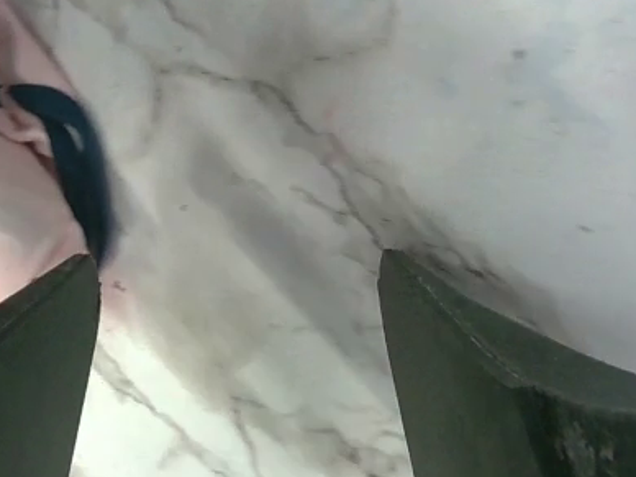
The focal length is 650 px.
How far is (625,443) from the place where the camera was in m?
0.05

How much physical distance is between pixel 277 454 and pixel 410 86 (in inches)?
4.82

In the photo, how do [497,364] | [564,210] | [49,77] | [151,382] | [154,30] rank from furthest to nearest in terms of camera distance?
[151,382] > [49,77] > [154,30] > [564,210] > [497,364]

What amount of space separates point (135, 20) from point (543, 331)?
124 mm

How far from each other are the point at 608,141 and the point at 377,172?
48 mm

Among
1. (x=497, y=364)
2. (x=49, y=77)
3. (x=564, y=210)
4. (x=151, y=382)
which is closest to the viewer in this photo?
(x=497, y=364)

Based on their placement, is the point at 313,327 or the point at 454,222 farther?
the point at 313,327

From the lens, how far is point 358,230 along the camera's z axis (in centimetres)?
15.6

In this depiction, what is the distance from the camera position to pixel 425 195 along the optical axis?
144 mm

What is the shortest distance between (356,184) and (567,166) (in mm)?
46

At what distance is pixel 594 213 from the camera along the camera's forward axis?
0.13 m

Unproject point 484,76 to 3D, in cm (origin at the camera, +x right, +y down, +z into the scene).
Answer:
(3.3, -3.2, 12.8)

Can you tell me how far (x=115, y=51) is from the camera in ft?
0.55

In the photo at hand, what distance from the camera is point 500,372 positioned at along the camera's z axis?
81mm

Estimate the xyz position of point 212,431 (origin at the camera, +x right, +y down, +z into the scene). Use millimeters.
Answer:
(-35, 62, 212)

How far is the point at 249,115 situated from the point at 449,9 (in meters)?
0.06

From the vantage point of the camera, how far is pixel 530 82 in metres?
0.12

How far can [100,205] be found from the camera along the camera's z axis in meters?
0.19

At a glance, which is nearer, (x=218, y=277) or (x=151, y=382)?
(x=218, y=277)

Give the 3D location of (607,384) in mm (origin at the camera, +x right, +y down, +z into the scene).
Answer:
(32, 16, 76)

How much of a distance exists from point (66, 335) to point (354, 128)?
0.07 m

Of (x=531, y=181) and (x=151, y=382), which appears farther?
(x=151, y=382)

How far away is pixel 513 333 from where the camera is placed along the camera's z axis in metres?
0.10
